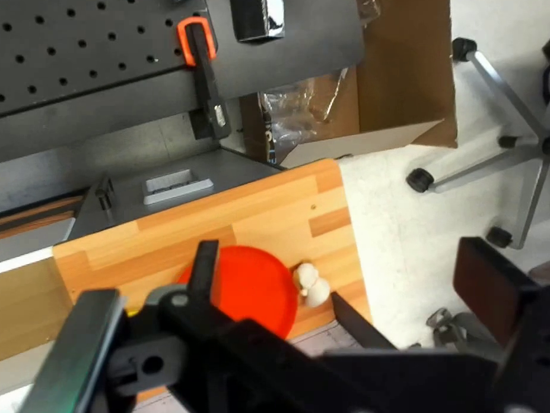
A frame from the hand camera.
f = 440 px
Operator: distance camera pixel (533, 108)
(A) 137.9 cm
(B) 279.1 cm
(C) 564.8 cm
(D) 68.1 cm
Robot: A
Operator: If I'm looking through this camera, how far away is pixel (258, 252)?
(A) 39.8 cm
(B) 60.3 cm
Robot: B
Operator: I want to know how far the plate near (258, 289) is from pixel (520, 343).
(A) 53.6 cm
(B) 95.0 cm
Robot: A
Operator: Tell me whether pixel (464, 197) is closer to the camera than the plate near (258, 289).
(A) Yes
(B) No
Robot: B
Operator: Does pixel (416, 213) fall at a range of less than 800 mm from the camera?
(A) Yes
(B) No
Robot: B
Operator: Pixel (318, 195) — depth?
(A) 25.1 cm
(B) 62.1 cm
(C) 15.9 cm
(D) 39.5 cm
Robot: B
